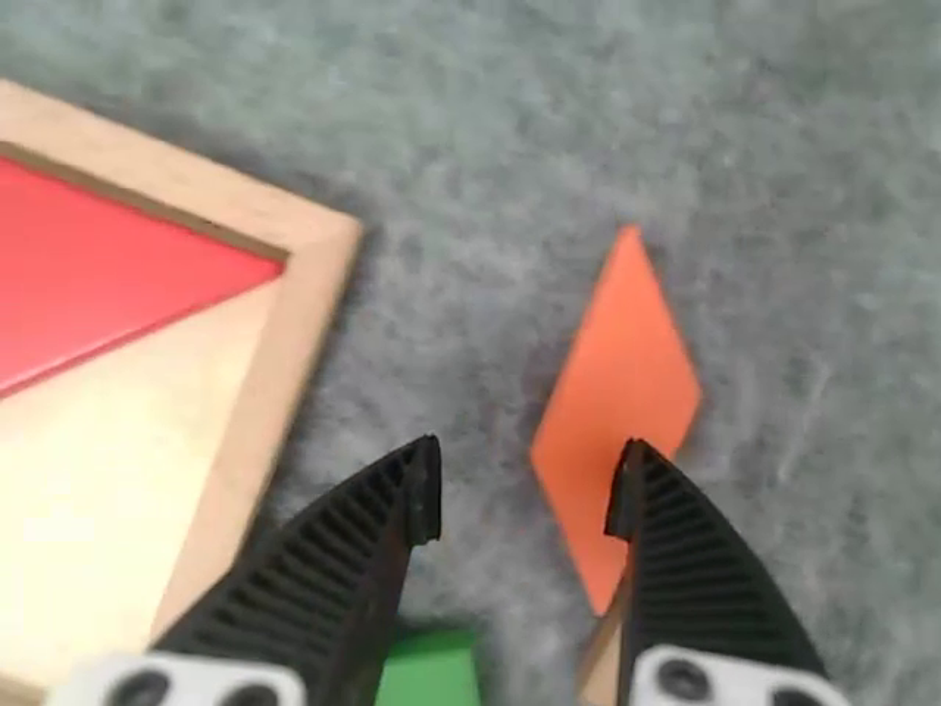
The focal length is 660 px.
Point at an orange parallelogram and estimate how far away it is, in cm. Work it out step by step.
Location: (618, 368)
Endpoints: (550, 394), (678, 446)
Apparent size = √((678 - 550)² + (446 - 394)²) = 138 px
Physical size ≈ 2.8 cm
Depth = focal length × physical size / apparent size = 660 × 2.8 / 138 = 13.4 cm
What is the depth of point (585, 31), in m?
0.13
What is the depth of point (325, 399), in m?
0.13
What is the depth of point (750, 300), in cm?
13.4
